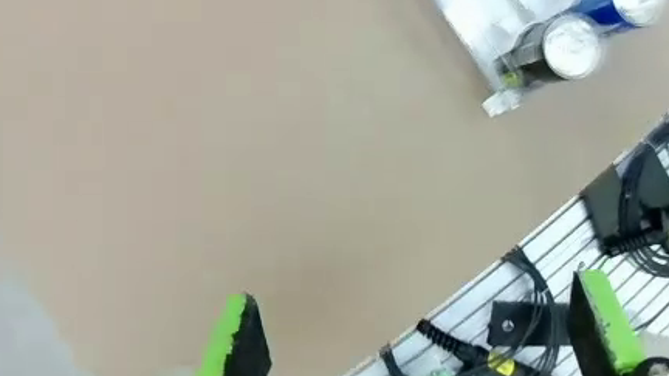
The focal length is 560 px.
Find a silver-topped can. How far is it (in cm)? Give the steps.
Location: (558, 50)
Edge pixels: (548, 22), (555, 81)
Size in pixels = √((555 - 548)² + (81 - 22)²) = 59 px
Physical size ≈ 4.7 cm
Depth = focal length × physical size / size in pixels = 560 × 4.7 / 59 = 44.6 cm
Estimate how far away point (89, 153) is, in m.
0.49
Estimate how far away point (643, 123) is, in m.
0.57
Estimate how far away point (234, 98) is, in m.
0.51
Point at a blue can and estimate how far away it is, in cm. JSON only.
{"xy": [624, 0], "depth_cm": 41.7}
